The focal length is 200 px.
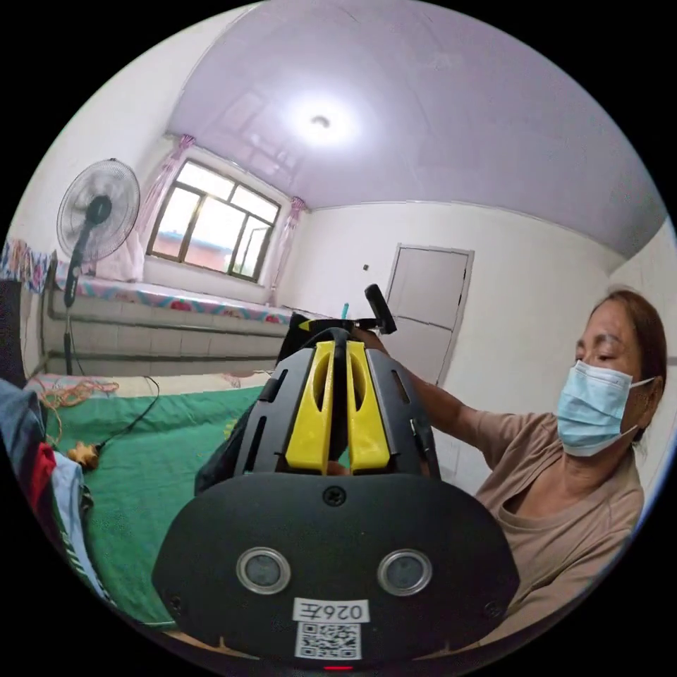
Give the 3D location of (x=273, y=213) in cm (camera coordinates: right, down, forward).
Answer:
(-145.3, -277.5, 350.2)

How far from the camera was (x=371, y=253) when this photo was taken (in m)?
3.18

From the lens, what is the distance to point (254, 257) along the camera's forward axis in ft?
11.91

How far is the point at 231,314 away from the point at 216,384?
779 millimetres

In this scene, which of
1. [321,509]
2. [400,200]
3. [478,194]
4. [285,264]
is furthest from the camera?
[285,264]

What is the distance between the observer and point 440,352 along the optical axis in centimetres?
254.9

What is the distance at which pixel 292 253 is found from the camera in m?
4.07

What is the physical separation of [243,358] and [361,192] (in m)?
3.46

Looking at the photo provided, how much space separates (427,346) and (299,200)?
389.8 centimetres

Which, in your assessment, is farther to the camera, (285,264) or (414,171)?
(285,264)

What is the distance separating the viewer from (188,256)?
2552 millimetres

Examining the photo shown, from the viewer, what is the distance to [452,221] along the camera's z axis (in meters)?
2.47

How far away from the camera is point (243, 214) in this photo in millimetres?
3058

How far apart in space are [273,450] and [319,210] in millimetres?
4884

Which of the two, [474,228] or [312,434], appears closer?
[312,434]

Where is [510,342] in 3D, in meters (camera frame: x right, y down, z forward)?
(2.137, -0.038, 1.991)

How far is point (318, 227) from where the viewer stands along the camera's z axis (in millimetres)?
3828

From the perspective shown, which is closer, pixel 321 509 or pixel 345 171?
pixel 321 509

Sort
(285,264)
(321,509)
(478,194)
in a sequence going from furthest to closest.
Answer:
(285,264) → (478,194) → (321,509)

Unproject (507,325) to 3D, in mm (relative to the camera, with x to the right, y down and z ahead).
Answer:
(2128, -256, 2028)

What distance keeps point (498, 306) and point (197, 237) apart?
15.530 feet

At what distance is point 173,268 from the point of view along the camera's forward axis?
2371 millimetres

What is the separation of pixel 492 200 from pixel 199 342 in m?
4.14
